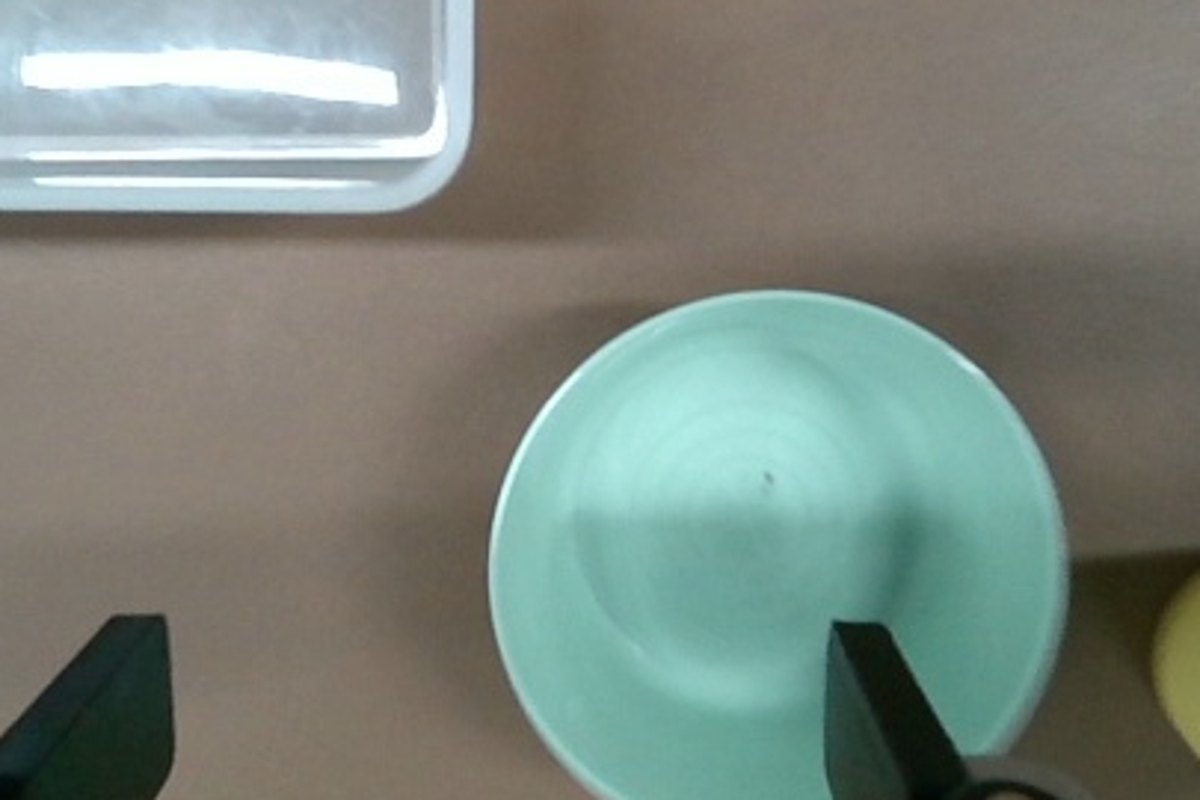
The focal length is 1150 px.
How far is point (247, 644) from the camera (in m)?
0.284
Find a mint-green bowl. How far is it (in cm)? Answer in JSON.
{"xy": [774, 466], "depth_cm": 28.3}
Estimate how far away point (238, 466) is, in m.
0.281
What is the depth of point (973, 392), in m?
0.240
